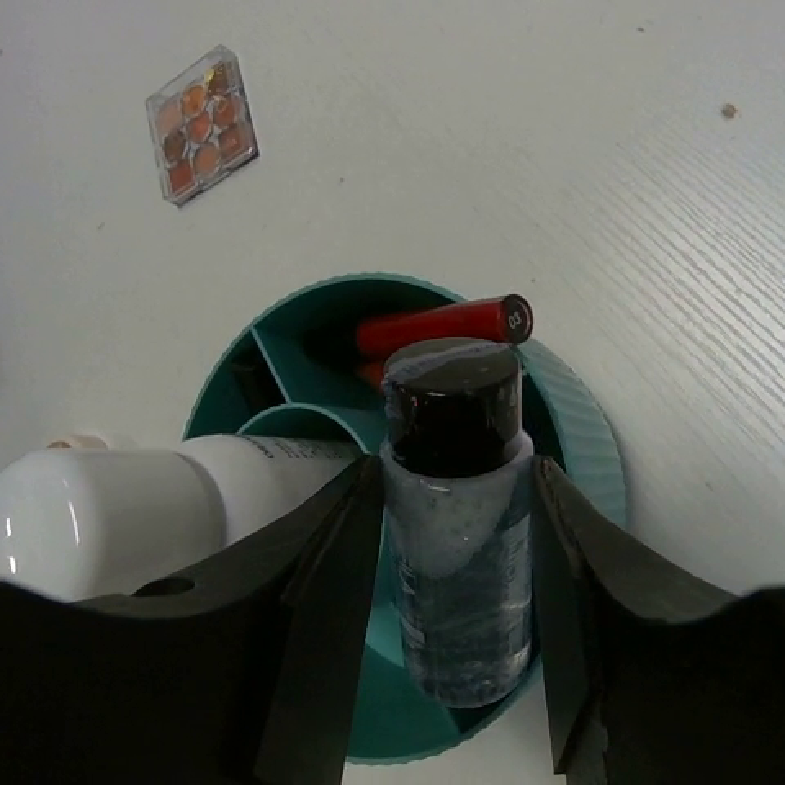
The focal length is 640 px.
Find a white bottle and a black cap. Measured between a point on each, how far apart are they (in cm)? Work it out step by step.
White bottle: pixel (76, 524), depth ≈ 11.4 cm
Black cap: pixel (453, 388), depth ≈ 12.5 cm
Gap in the image plane ≈ 7.2 cm
Depth gap = 12.5 − 11.4 = 1.1 cm
Straight-line distance = √(gap in the image plane² + depth gap²) = √(7.2² + 1.1²) = 7.3 cm
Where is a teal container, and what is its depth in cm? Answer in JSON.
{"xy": [296, 383], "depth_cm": 21.3}
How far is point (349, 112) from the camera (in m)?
0.332
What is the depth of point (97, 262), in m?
0.405
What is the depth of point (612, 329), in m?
0.265
